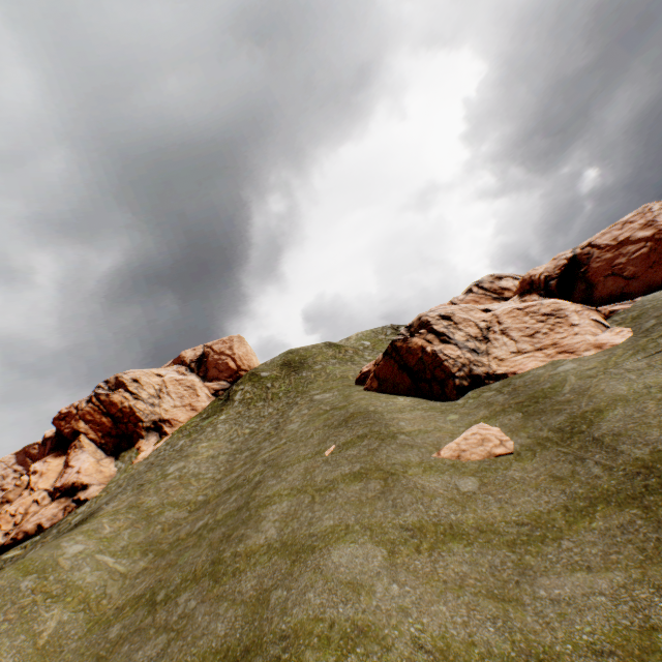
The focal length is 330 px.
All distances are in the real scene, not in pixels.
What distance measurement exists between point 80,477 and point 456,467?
120 feet

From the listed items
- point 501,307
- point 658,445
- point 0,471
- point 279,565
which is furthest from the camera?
point 0,471

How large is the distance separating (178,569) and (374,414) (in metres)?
11.8

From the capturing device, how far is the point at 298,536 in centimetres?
1138

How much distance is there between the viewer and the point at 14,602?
13375 millimetres

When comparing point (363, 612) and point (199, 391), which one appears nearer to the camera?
point (363, 612)

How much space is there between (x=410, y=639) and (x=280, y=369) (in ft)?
120

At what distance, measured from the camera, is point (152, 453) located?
3594 cm

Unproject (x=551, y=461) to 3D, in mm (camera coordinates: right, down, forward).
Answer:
(7162, 4243, 10734)

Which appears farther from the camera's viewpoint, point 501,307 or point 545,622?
point 501,307

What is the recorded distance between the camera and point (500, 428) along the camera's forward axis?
14086 mm

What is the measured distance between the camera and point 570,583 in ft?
23.3

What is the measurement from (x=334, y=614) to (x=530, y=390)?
12712mm

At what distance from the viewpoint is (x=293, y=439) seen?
22016 millimetres

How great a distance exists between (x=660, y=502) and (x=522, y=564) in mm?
3387

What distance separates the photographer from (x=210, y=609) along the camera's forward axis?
32.6 ft

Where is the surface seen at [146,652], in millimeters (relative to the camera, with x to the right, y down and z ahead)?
(-5460, 9498, 9789)

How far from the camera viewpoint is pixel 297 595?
8.81 meters

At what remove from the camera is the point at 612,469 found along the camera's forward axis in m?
9.05

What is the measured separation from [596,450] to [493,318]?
48.6 ft

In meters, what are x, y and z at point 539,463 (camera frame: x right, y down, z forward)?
(6.94, 4.43, 11.02)

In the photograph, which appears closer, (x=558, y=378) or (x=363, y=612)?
(x=363, y=612)

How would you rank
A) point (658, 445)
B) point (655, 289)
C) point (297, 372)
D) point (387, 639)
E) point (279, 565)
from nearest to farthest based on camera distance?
point (387, 639)
point (658, 445)
point (279, 565)
point (655, 289)
point (297, 372)
